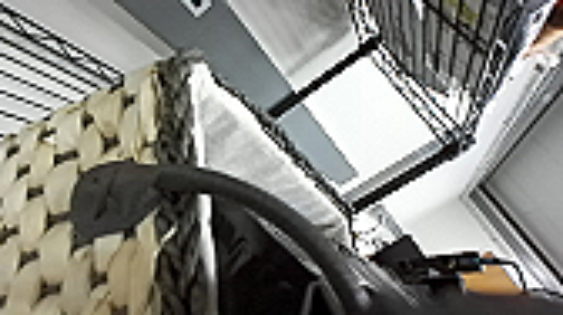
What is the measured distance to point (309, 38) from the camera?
72.5 cm

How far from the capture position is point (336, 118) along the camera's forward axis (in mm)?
1080

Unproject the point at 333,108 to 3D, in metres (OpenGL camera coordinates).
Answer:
(0.189, 0.193, -1.016)

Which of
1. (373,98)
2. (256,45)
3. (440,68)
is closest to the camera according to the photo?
(440,68)

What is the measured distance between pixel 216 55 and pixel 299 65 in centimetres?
26.5

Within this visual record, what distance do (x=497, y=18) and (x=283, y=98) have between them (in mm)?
549

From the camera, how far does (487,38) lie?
0.32m

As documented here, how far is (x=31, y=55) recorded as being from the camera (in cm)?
44.0

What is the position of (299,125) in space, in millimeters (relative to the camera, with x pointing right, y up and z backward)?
(74, 132, -987)

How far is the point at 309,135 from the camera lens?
1.07 metres

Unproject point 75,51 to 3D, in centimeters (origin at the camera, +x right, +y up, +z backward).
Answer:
(-32.9, 18.6, -48.5)

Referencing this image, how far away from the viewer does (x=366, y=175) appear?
1727mm

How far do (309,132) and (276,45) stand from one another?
1.322 feet

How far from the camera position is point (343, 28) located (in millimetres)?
743

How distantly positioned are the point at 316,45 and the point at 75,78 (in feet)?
1.74

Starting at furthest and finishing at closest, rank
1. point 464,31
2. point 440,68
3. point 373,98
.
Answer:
point 373,98
point 440,68
point 464,31

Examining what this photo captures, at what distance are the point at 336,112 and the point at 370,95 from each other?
0.430 ft

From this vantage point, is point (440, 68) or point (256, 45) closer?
point (440, 68)

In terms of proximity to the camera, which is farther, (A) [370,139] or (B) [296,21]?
(A) [370,139]

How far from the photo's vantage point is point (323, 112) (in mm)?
1004

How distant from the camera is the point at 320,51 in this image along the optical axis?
77.9 cm

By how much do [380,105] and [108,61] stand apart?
0.91 meters
